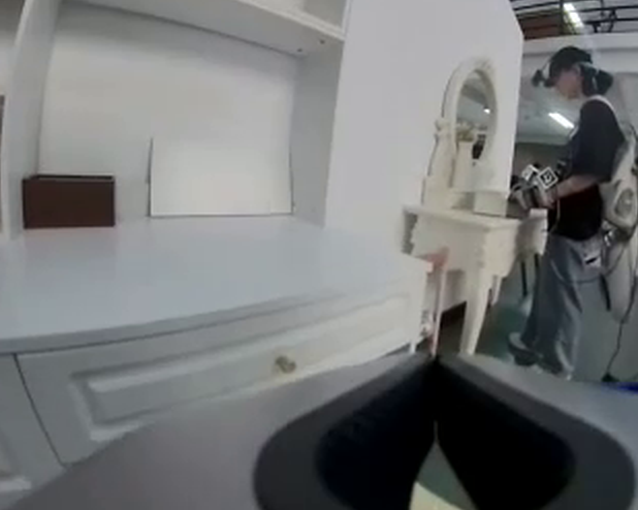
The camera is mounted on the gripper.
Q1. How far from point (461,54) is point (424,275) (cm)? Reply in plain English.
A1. Roughly 138.8 cm.

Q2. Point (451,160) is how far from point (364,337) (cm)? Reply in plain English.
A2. Roughly 119.1 cm in a straight line.

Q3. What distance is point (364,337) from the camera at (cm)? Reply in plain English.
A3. I'd say 52.9 cm.

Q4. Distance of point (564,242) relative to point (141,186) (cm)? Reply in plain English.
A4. They're about 149.4 cm apart.

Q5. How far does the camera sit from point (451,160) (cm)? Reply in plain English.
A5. 138.3 cm from the camera.

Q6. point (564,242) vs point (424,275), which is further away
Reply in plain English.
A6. Point (564,242) is the more distant one.

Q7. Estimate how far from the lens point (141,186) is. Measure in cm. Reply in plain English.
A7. I'd say 80.2 cm.

